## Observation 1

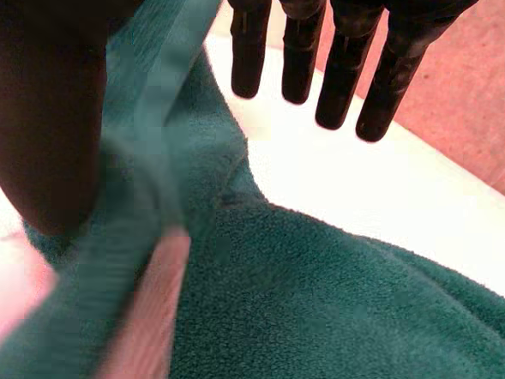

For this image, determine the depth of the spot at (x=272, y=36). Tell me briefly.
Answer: Somewhere near 32.6 inches.
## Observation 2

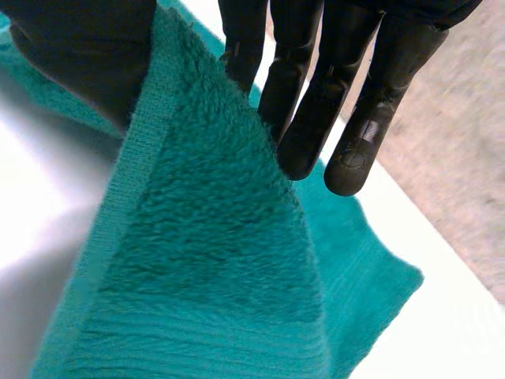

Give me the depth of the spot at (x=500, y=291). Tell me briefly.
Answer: Somewhere near 22.4 inches.
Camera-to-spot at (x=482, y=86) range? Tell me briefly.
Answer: I'd estimate 20.4 inches.
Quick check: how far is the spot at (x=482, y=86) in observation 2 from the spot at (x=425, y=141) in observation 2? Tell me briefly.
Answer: About 4.8 inches.
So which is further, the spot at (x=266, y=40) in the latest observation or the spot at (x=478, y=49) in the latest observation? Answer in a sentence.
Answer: The spot at (x=266, y=40) in the latest observation is the farther one.
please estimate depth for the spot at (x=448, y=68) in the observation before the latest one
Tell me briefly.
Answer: Somewhere near 24.6 inches.
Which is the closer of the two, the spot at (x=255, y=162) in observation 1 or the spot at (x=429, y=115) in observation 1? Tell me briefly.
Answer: Should be the spot at (x=255, y=162) in observation 1.
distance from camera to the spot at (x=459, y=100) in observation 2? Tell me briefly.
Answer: Somewhere near 21.3 inches.
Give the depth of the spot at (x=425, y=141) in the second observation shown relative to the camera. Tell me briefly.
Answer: Its depth is about 23.0 inches.
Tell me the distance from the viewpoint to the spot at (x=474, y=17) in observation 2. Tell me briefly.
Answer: It's 19.9 inches away.
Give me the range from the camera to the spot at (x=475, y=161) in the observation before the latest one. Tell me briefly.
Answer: 23.9 inches from the camera.
